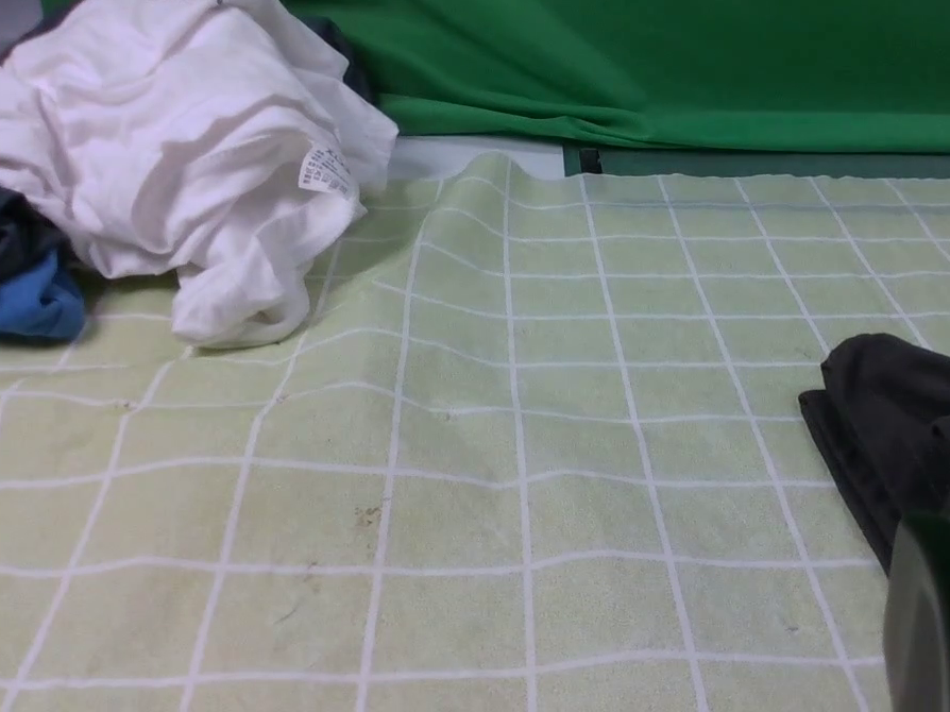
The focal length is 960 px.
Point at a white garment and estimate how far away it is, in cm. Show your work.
Location: (168, 120)
Edge pixels: (53, 29), (328, 245)
Size in pixels = sqrt((328 - 53)**2 + (245 - 29)**2) = 350 px
Actual size ~ 16.9 cm
Depth = focal length * actual size / size in pixels = 960 * 16.9 / 350 = 46.4 cm
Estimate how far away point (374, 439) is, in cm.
35.6
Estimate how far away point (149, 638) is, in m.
0.282
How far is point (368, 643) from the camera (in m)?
0.286
